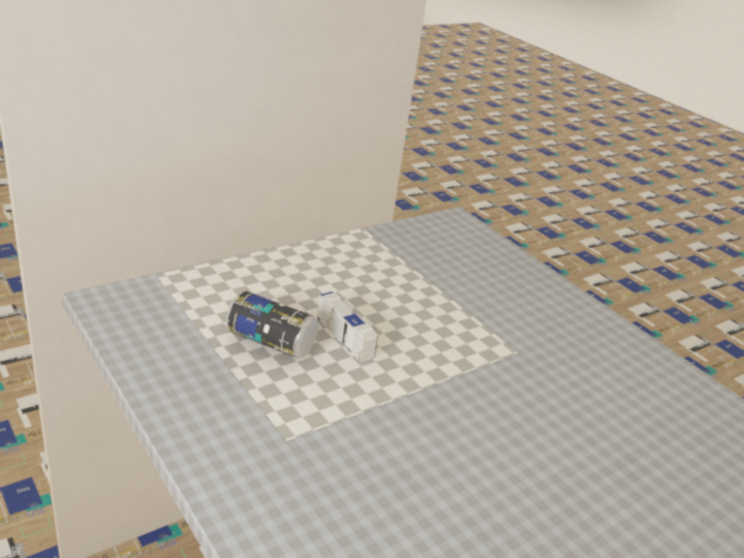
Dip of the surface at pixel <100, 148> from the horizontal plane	90°
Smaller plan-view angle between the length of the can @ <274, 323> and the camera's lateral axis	24°
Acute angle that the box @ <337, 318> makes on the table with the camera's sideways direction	56°
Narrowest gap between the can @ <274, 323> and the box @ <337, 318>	0.04 metres
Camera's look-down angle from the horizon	32°
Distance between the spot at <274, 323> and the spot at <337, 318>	0.11 metres
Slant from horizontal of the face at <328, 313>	90°
